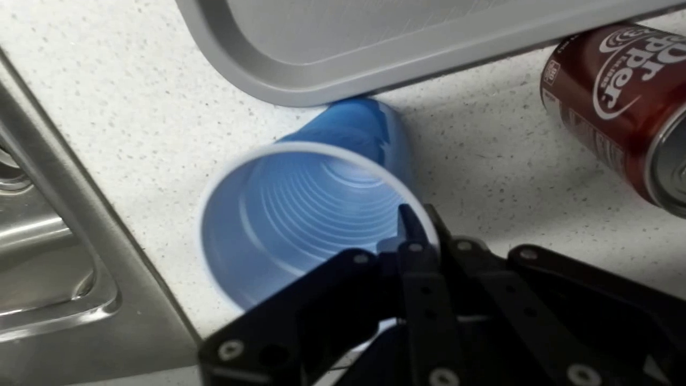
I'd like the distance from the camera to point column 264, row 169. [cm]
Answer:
It's roughly 18.2 centimeters from the lens.
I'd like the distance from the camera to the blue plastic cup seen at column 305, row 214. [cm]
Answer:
It's roughly 20.3 centimeters from the lens.
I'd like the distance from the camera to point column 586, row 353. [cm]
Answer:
It's roughly 7.4 centimeters from the lens.
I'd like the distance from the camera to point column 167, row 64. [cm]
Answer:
It's roughly 23.4 centimeters from the lens.
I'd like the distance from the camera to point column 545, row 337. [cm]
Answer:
It's roughly 7.9 centimeters from the lens.
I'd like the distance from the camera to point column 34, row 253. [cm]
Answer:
It's roughly 44.0 centimeters from the lens.
